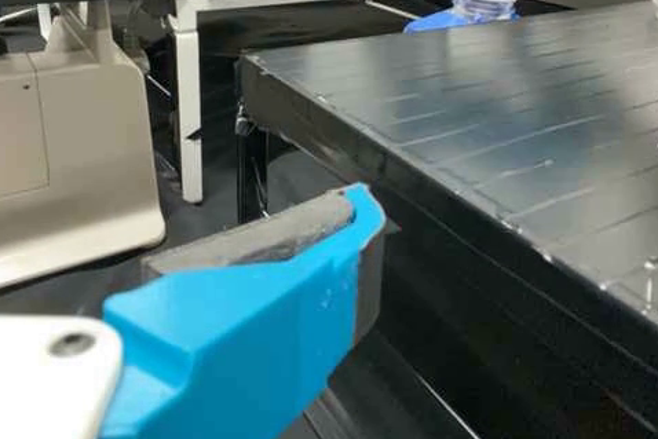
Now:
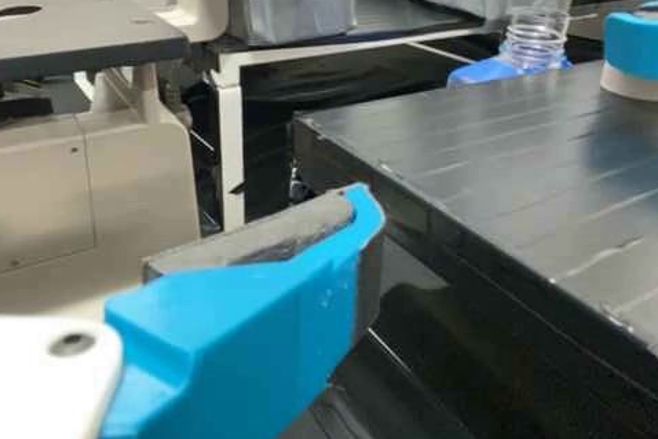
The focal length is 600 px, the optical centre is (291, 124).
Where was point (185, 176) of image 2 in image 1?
[140, 118]
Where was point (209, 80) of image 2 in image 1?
[166, 25]
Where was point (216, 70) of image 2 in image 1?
[173, 15]
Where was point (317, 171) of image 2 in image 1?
[263, 108]
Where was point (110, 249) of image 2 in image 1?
[65, 188]
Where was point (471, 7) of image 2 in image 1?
out of view
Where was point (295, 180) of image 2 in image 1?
[241, 118]
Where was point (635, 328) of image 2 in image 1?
[525, 230]
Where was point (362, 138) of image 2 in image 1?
[305, 74]
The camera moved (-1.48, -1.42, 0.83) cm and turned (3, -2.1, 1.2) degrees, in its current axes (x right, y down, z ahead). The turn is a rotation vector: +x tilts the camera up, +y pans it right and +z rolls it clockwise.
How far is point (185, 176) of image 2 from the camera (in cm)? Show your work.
Same point in image 1: (140, 118)
Lens distortion: small
With the camera's turn undone = (140, 118) rotated by (-3, 2.1, -1.2) degrees = (163, 152)
Disparity in y = 152 - 176 = -24 px
Pixels from centre = 152 - 124 = 28 px
Depth = (focal length * move down - pixels from centre * move ahead) / disparity = (600 * (-1.42) - 28 * 0.83) / (-24) = (-852 - 23.24) / (-24) = -875.24 / (-24) = 36.5 cm
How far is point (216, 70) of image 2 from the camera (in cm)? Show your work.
Same point in image 1: (173, 15)
Lens distortion: small
With the camera's turn undone = (173, 15) rotated by (-3, 2.1, -1.2) degrees = (195, 50)
Disparity in x = 195 - 216 = -21 px
Pixels from centre = 195 - 291 = -96 px
Depth = (focal length * move right - pixels from centre * move ahead) / disparity = (600 * (-1.48) - (-96) * 0.83) / (-21) = (-888 - (-79.68)) / (-21) = -808.32 / (-21) = 38.5 cm
